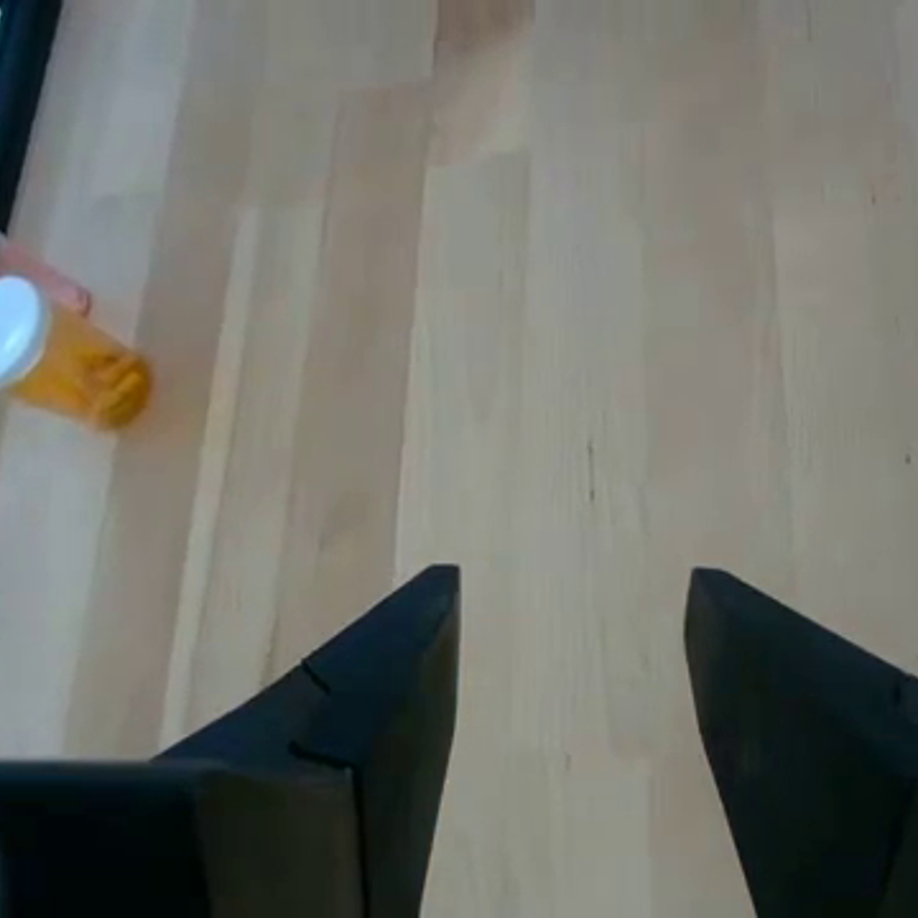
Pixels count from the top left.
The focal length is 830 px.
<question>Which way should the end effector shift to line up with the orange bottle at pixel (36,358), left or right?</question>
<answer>Left.</answer>
